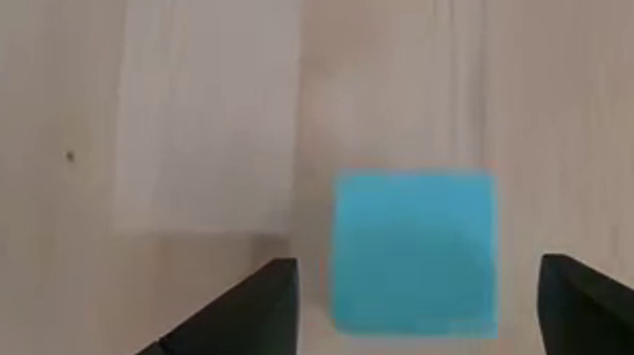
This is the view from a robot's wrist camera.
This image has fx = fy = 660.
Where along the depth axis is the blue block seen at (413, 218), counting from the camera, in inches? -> 4.7 in
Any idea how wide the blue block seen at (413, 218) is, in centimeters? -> 2.9 cm
